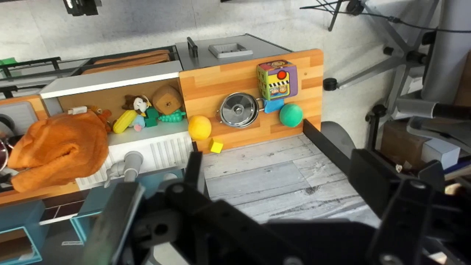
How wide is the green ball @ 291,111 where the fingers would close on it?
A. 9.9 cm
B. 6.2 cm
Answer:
B
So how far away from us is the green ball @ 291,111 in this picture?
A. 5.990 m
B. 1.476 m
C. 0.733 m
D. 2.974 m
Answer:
C
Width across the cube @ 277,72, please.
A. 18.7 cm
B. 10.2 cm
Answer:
B
